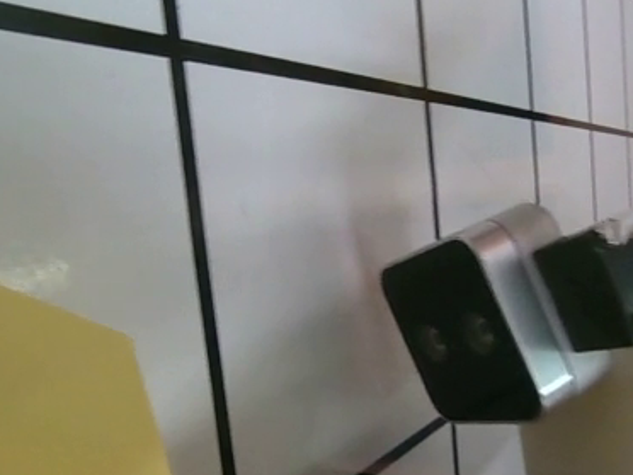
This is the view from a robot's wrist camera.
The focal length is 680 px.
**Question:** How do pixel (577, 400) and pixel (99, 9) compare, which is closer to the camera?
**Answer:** Pixel (99, 9).

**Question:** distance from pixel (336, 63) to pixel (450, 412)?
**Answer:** 88 millimeters.

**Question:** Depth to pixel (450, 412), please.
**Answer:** 152 millimeters.

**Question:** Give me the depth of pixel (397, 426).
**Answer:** 183 millimeters.

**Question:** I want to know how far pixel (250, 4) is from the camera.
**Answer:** 145 millimeters.

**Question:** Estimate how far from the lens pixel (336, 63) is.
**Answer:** 169 millimeters.

